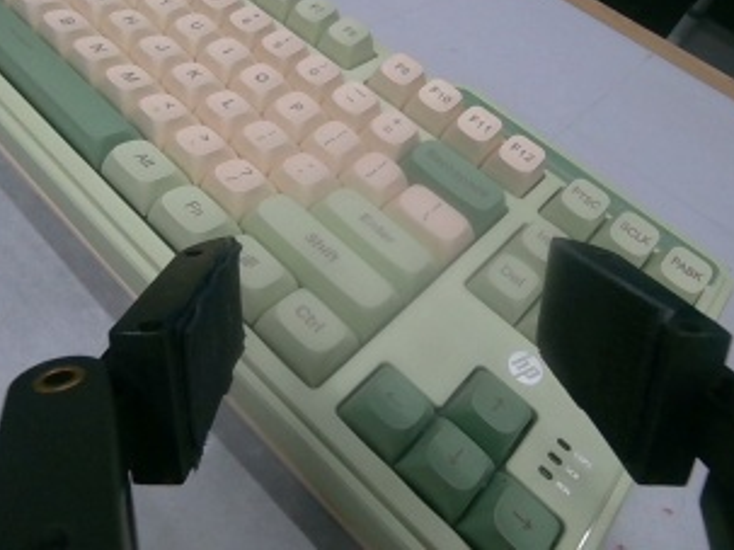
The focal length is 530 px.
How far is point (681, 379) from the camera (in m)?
0.07
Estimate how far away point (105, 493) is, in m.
0.05
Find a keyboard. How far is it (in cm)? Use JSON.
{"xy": [202, 107], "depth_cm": 17.8}
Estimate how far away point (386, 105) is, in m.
0.20
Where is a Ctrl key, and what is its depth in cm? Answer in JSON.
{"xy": [304, 330], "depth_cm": 13.4}
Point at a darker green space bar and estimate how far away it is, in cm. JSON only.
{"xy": [71, 105], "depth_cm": 16.3}
